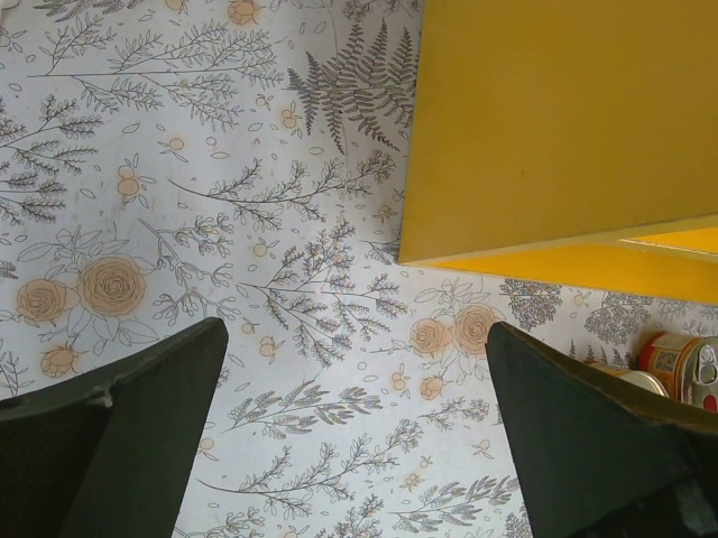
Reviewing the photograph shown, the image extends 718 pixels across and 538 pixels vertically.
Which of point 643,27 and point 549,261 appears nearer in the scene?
point 643,27

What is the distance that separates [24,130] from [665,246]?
0.348 m

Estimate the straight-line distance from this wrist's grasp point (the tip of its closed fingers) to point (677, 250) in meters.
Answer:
0.120

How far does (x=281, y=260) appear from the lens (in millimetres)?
306

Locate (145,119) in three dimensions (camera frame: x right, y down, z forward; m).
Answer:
(-0.143, -0.103, 0.286)

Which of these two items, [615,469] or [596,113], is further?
[596,113]

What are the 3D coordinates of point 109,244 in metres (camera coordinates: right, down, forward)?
(-0.163, -0.020, 0.279)

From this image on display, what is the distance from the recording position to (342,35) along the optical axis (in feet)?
1.054

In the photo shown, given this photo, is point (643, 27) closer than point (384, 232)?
Yes

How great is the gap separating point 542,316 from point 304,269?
0.198 m

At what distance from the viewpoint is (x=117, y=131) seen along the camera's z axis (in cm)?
28.2

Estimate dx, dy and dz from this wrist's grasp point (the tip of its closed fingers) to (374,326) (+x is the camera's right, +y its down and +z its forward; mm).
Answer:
(13, 19, 172)

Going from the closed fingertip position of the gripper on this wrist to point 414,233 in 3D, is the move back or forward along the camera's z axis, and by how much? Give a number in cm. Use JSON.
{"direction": "forward", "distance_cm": 15.2}

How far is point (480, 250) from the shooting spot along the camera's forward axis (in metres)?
0.211

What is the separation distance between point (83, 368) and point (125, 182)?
122 millimetres

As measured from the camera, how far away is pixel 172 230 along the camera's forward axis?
28.8cm

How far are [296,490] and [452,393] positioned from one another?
13.4 cm

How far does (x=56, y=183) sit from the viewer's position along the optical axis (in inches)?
10.71

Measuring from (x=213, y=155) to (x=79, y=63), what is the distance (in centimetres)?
9.9

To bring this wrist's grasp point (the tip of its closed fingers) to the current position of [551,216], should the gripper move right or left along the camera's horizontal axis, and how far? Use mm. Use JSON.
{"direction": "right", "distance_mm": 74}

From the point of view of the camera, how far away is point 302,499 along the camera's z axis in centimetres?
30.5

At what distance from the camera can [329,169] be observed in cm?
31.6

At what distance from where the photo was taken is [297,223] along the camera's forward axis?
0.309 meters

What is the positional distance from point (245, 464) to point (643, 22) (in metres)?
0.311

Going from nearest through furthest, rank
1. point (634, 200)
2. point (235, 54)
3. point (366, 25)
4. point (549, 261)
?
point (634, 200)
point (235, 54)
point (366, 25)
point (549, 261)

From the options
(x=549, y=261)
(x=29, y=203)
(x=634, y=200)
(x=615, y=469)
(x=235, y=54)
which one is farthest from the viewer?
(x=549, y=261)

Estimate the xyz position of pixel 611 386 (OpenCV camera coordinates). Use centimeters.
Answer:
(5.2, 2.3, 8.9)
